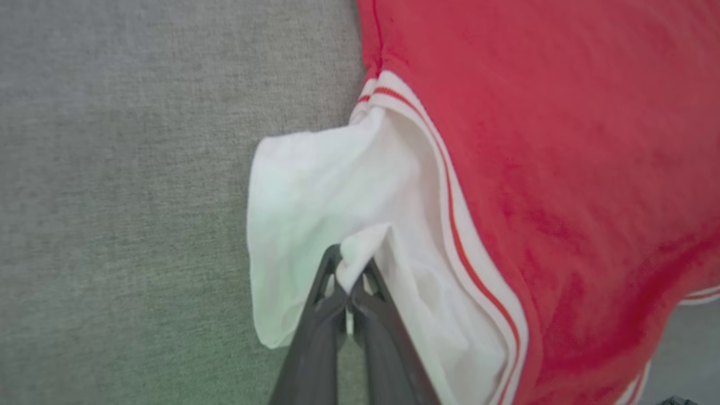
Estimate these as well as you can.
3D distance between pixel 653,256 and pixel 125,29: 10.3 in
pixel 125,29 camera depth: 4.5 in
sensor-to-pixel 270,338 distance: 4.3 in
